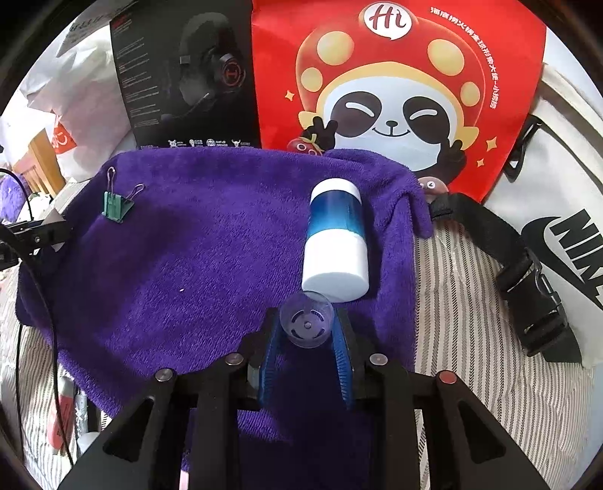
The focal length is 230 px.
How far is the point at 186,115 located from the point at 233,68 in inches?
3.28

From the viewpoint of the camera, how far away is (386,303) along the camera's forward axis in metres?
0.113

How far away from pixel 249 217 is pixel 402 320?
0.130 meters

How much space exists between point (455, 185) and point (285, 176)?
15.2cm

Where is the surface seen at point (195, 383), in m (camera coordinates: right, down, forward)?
(-0.039, 0.045, 0.066)

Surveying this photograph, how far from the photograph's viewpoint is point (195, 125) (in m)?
0.208

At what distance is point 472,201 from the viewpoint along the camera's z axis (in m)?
0.162

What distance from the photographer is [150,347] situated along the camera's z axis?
4.38 inches

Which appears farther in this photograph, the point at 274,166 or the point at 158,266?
the point at 274,166

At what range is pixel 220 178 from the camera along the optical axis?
0.625ft

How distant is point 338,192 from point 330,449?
148 mm

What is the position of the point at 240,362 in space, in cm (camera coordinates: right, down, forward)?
(-2.4, 3.9, 7.6)

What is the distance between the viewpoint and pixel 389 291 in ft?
0.376

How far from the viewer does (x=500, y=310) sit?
133 millimetres

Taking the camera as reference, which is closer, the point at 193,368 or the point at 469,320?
the point at 193,368

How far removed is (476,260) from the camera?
161mm

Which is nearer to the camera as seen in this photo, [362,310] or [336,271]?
[336,271]

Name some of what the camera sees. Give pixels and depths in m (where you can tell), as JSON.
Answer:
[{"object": "blue-and-white bottle", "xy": [335, 241], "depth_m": 0.118}, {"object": "clear cap", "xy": [306, 320]}, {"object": "striped bed", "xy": [471, 320], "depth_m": 0.130}]
